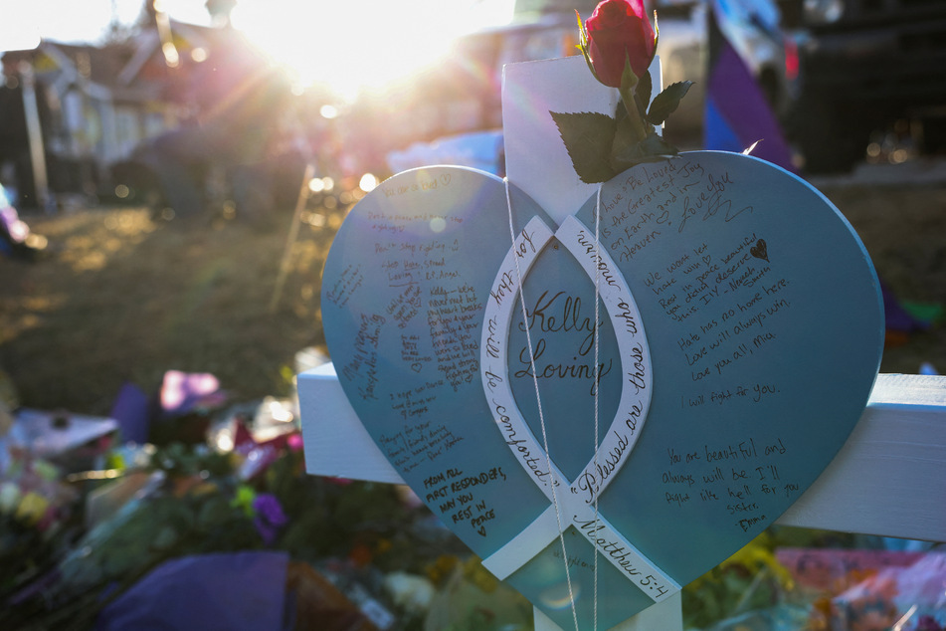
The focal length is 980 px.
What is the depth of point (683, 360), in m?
0.676
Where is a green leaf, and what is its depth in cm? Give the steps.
Position in the image: (588, 143)
Edge pixels: (575, 113), (603, 181)
Apparent span = sqrt((603 - 575)^2 + (181 - 113)^2) = 74 px
Physical span: about 5.0 cm
Distance = focal length * physical span / apparent span = 980 * 5.0 / 74 = 66.2 cm
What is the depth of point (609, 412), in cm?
70.5
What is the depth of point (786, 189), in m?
0.636
